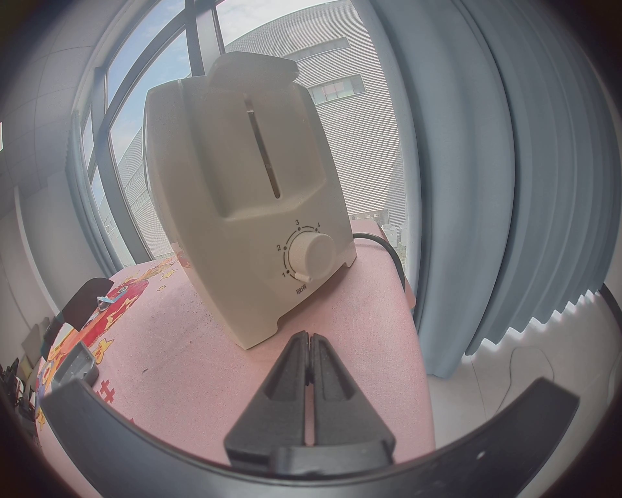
Seen from the camera, the toaster @ (240, 195) lies at a depth of 3.2 in.
The picture puts the point at (272, 362) at a depth of 3.3 in.
The estimated depth of the point at (244, 257) from the camera is 3.3 in.
Of the point at (163, 316) and the point at (404, 340), the lower depth value goes to the point at (404, 340).
The depth of the point at (171, 317) is 5.7 in.
For the point at (426, 270) versus the point at (316, 332), closer to the camera is the point at (316, 332).
